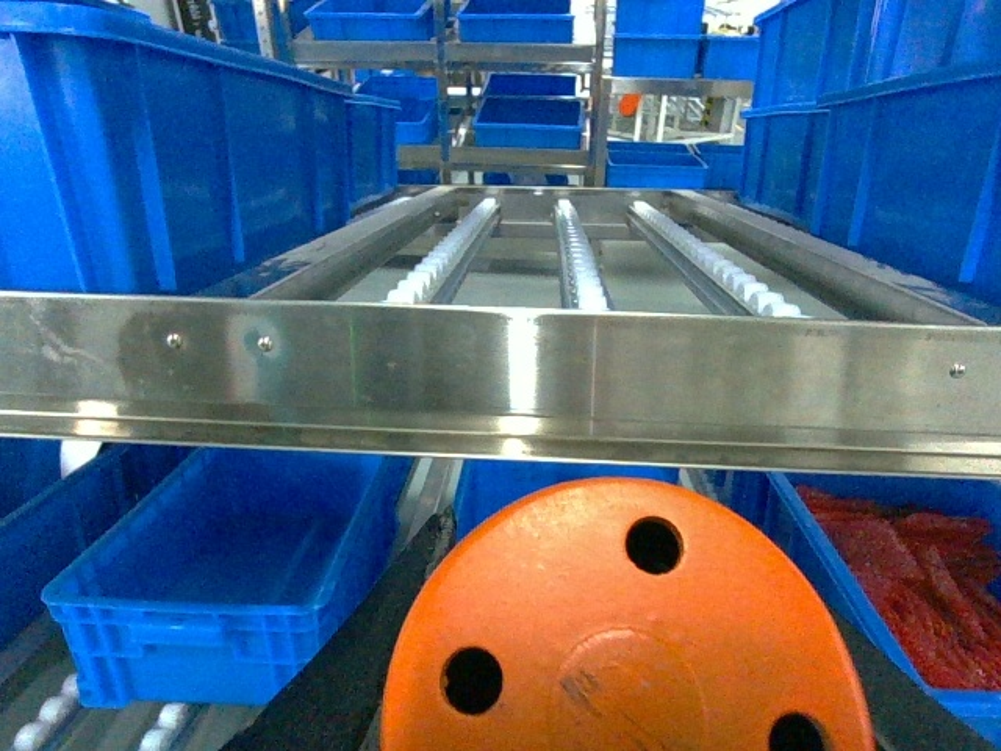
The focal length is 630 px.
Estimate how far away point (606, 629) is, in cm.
6.2
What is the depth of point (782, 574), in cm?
6.4
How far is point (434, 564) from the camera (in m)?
0.077
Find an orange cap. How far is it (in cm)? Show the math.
Position in the image: (626, 618)
Edge pixels: (409, 614), (829, 614)
Apparent size = 829 - 409 = 420 px
Real size ~ 4.3 cm
Depth = focal length * real size / apparent size = 630 * 4.3 / 420 = 6.5 cm
